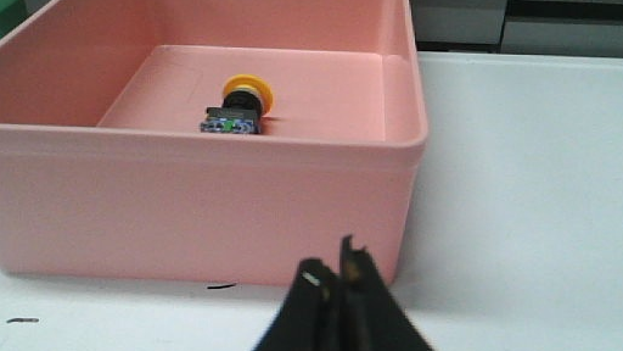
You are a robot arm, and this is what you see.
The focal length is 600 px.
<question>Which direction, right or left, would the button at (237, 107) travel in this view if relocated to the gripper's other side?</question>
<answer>right</answer>
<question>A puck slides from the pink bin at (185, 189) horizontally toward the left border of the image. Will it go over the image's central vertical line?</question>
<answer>no</answer>
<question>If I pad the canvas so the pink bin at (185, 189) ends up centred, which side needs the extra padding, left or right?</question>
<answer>left</answer>
